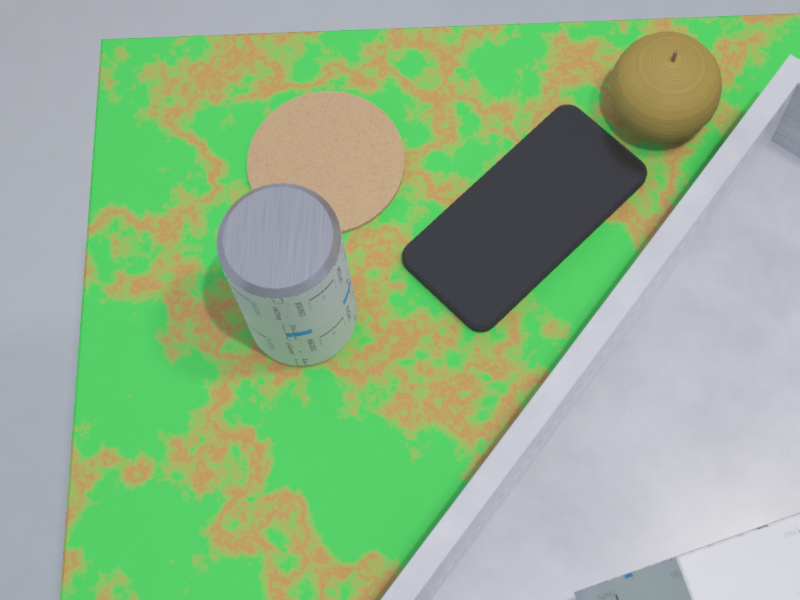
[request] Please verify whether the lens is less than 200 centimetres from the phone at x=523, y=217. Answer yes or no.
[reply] yes
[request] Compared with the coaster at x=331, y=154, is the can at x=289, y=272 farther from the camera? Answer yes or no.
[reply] no
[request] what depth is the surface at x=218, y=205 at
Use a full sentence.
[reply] The z-distance from the camera to the surface at x=218, y=205 is 83.2 centimetres.
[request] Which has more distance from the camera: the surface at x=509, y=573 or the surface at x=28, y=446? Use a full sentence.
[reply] Between the surface at x=28, y=446 and the surface at x=509, y=573, the more distant from the lens is the surface at x=28, y=446.
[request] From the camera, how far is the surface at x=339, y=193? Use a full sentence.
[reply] In this image, the depth of the surface at x=339, y=193 is roughly 82.7 centimetres.
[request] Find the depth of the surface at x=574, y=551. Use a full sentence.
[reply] From the viewpoint of this photo, the surface at x=574, y=551 is 74.4 centimetres away.
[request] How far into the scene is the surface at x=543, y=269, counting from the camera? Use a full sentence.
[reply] The surface at x=543, y=269 has a depth from the camera of 79.9 centimetres.
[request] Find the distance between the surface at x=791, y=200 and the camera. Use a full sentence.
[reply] From the viewpoint of this photo, the surface at x=791, y=200 is 81.4 centimetres away.
